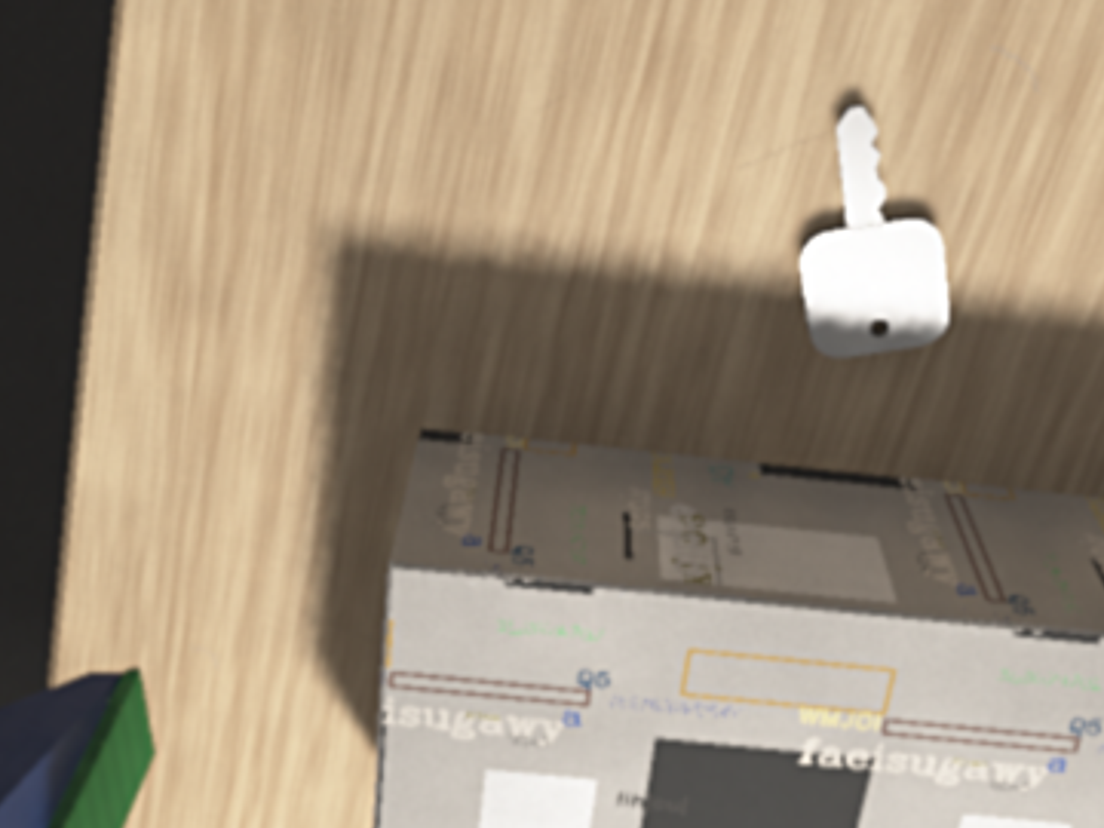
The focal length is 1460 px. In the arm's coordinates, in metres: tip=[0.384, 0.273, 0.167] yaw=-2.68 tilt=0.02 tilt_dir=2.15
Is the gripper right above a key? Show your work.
Key: pixel (872, 262)
Spot straight below the gripper: (619, 102)
Offset right in the picture: about 0.047 m
Offset up in the picture: about -0.031 m
Picture right, in the arm's axes = (cos(yaw), sin(yaw)) = (cos(-2.68), sin(-2.68)) = (-0.895, -0.445)
Picture up, in the arm's axes = (-sin(yaw), cos(yaw)) = (0.445, -0.895)
Move = offset right * picture right + offset up * picture up = 0.047 * (-0.895, -0.445) + (-0.031) * (0.445, -0.895) = (-0.056, 0.007) m
Goal = tip + move = (0.384, 0.273) + (-0.056, 0.007) = (0.328, 0.280) m
Distance to move = sqrt((-0.056)^2 + 0.007^2) = 0.056 m
Lined up (within 0.02 m)? 0.056 >= 0.02, so no
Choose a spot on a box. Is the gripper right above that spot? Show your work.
Box: pixel (801, 725)
Spot straight below the gripper: (619, 102)
Offset right in the picture: about 0.030 m
Offset up in the picture: about -0.103 m
Picture right, in the arm's axes = (cos(yaw), sin(yaw)) = (cos(-2.68), sin(-2.68)) = (-0.895, -0.445)
Picture up, in the arm's axes = (-sin(yaw), cos(yaw)) = (0.445, -0.895)
Move = offset right * picture right + offset up * picture up = 0.030 * (-0.895, -0.445) + (-0.103) * (0.445, -0.895) = (-0.073, 0.079) m
Goal = tip + move = (0.384, 0.273) + (-0.073, 0.079) = (0.311, 0.352) m
Distance to move = sqrt((-0.073)^2 + 0.079^2) = 0.108 m
Lined up (within 0.02 m)? 0.108 >= 0.02, so no
